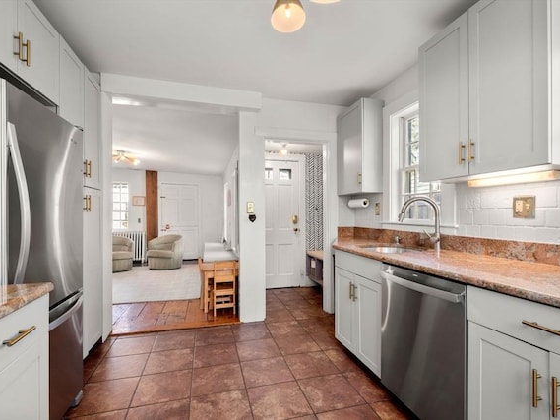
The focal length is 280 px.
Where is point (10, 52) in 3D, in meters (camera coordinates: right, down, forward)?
(-1.38, -0.81, 1.47)

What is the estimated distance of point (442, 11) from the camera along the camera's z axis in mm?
1762

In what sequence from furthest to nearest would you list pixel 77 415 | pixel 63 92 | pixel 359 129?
pixel 359 129 → pixel 63 92 → pixel 77 415

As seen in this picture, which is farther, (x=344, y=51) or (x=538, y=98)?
(x=344, y=51)

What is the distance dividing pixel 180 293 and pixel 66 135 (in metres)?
3.10

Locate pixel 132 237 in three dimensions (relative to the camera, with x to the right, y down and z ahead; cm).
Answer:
(-380, 71, 732)

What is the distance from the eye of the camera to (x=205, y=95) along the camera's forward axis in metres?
2.88

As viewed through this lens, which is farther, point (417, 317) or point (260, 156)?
point (260, 156)

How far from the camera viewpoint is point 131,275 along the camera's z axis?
5636 mm

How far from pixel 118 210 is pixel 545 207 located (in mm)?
8213

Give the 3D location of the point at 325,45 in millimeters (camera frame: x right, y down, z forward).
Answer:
(353, -1269, 2152)

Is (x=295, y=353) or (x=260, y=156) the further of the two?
(x=260, y=156)

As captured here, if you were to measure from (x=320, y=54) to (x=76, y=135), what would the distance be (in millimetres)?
1868

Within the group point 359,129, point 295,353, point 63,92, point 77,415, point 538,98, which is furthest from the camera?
point 359,129

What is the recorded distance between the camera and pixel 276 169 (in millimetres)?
4569

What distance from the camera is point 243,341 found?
2.62 meters

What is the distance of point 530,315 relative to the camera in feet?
3.25

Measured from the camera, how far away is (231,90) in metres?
2.95

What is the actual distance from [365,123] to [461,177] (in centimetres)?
134

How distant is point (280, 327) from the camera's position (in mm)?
2941

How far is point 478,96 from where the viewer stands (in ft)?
5.04

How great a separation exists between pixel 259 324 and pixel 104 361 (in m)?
1.40

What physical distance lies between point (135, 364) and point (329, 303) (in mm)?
2081
